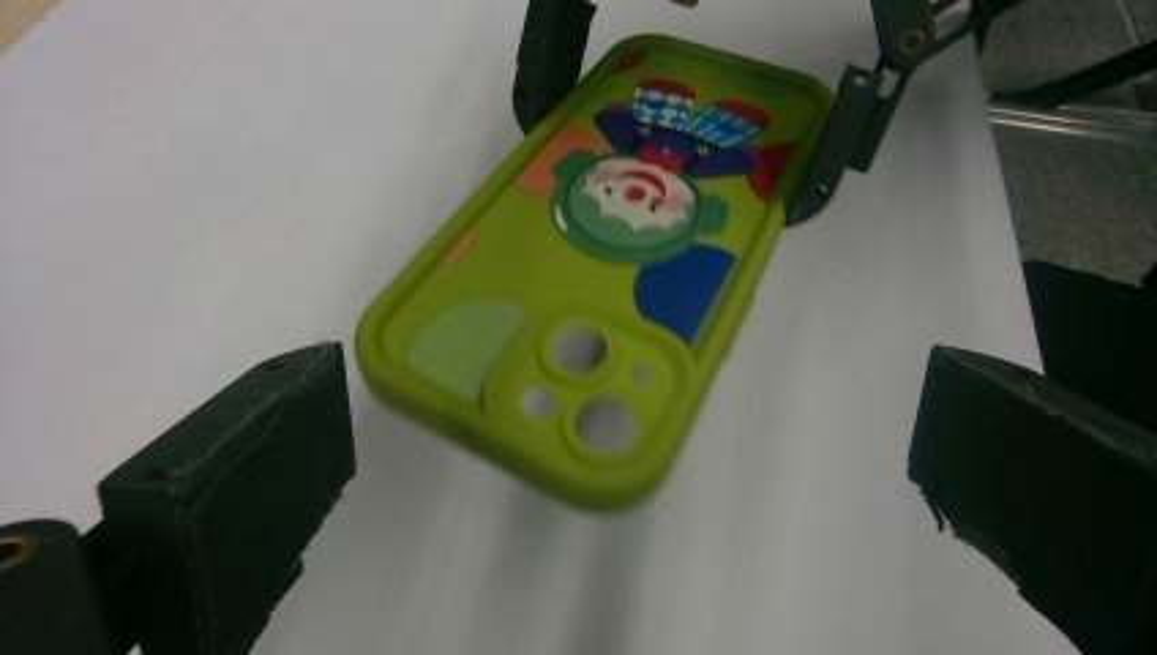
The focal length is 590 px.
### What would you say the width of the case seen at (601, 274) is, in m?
0.075 m.

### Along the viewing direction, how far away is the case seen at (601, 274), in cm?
14.2 cm.

